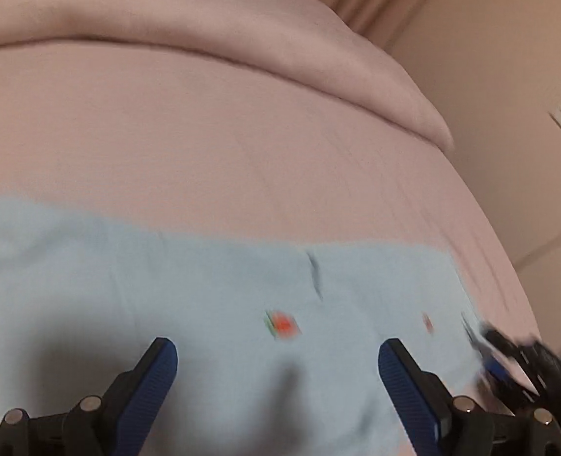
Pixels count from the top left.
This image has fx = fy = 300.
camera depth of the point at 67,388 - 9.4 centimeters.
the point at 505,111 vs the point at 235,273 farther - The point at 505,111.
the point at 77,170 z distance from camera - 17.2 centimeters.
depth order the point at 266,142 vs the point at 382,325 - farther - The point at 266,142.
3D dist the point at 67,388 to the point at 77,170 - 14.3 centimeters.
